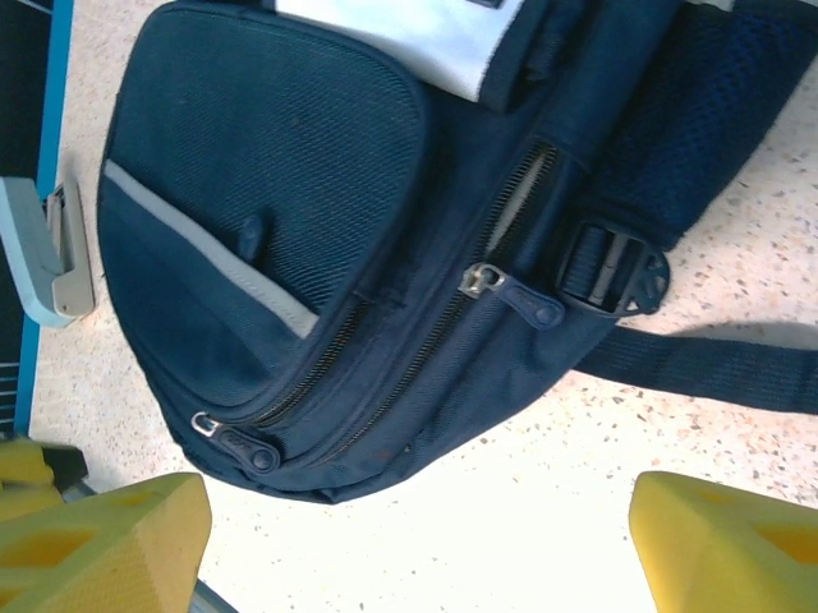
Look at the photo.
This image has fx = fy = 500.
**how far forward must the claw go to be level with the buckle
[cm] Just the number.**
8.7

**lateral/vertical alignment correction for the buckle
[cm] Just the number. Positive means right and down.**
(7.2, -0.5)

**How far in front of the tool tip does the strap seen at (754, 376) sit along the gripper's pointing direction, ignoring sideways offset (cm)? Just the number.**
8.9

